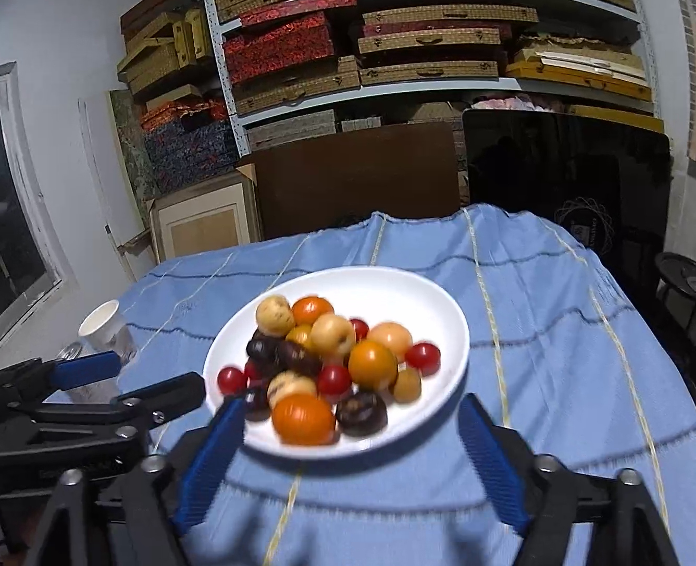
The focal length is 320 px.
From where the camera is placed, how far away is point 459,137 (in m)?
1.086

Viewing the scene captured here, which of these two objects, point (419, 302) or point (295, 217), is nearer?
point (419, 302)

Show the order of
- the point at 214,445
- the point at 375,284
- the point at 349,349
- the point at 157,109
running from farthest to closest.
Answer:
the point at 157,109, the point at 375,284, the point at 349,349, the point at 214,445

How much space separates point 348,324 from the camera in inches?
11.02

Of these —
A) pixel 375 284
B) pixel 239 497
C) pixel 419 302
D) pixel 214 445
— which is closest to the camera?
pixel 214 445

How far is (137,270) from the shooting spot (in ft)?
4.624

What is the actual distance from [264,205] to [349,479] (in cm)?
128.7

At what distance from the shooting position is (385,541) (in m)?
0.156

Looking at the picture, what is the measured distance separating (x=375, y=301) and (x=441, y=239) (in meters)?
0.193

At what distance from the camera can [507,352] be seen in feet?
0.910

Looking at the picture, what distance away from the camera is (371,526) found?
0.168 metres

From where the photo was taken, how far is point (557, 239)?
16.84 inches

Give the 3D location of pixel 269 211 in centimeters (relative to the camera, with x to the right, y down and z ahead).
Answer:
(-33.8, -31.4, 134.4)

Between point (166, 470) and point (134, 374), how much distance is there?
0.383 metres

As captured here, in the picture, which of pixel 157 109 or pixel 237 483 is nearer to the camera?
pixel 237 483

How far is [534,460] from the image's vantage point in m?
0.064

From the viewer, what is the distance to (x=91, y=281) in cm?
113.5

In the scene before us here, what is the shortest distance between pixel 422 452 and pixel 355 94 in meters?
1.241

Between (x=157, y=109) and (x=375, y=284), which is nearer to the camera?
(x=375, y=284)

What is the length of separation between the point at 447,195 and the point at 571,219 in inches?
20.30

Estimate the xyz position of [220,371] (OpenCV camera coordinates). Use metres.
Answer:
(-0.118, 0.079, 0.270)

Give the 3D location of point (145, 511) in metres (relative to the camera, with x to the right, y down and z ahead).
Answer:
(-0.047, 0.050, 0.048)

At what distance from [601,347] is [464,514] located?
20.9cm
